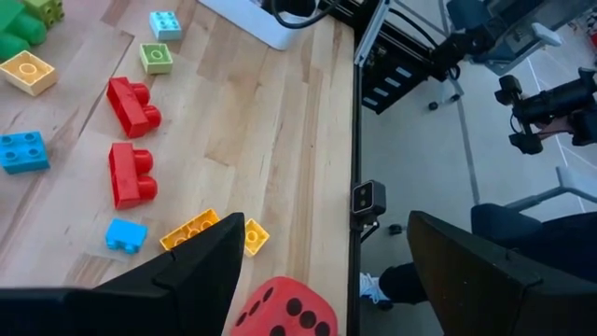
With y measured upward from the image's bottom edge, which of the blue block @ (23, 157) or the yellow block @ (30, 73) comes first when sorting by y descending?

the yellow block

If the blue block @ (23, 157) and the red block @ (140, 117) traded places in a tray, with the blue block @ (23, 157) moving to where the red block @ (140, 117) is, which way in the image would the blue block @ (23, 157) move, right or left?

right

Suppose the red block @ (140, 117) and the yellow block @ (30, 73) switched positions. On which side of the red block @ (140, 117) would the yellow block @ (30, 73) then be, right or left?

right

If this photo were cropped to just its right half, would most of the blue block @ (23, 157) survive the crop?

no

